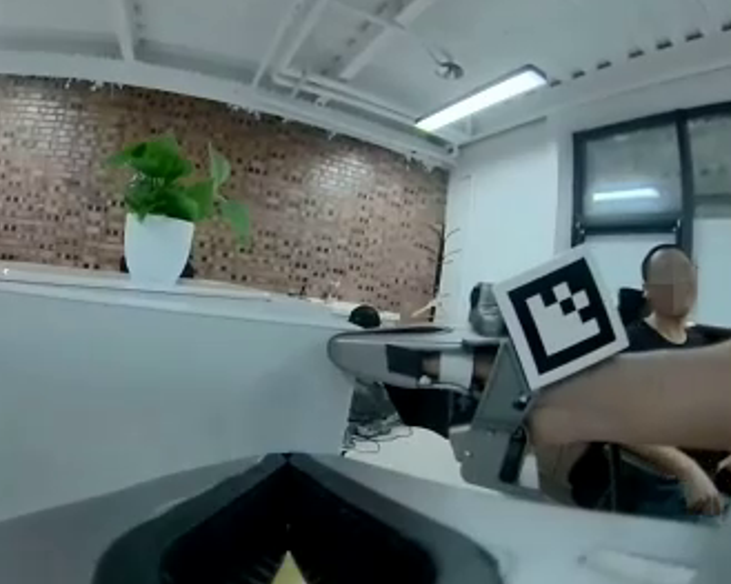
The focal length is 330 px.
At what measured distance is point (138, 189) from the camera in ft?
1.187

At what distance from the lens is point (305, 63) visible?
2703mm

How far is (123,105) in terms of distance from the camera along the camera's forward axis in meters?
2.162

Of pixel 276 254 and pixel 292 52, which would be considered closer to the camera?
pixel 292 52

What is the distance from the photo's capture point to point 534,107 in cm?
286.0

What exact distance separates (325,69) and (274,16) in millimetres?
785

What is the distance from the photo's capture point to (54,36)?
1.737 m

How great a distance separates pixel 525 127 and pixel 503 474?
3.660m

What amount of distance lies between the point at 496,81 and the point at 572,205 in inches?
54.30

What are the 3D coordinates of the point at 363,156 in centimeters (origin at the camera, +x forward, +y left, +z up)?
(336.9, -0.5, 140.4)

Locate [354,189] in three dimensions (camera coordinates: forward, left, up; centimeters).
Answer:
(333.9, 9.5, 103.7)

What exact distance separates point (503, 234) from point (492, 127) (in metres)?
1.125

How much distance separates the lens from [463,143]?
11.650ft

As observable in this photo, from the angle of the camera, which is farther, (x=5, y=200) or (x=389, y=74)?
(x=389, y=74)

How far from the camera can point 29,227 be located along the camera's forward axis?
6.042 ft

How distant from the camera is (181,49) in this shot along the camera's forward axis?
2364 millimetres

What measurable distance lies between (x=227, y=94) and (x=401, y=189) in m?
2.009

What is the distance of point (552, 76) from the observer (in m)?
2.537

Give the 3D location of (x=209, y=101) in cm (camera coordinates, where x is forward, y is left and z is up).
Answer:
(254.8, 132.5, 173.9)

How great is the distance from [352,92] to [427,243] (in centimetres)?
184.3

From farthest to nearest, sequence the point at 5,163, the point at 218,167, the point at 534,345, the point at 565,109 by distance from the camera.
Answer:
the point at 565,109, the point at 5,163, the point at 218,167, the point at 534,345

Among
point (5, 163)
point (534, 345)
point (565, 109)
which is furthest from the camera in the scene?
point (565, 109)

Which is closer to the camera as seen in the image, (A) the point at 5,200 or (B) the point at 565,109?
(A) the point at 5,200
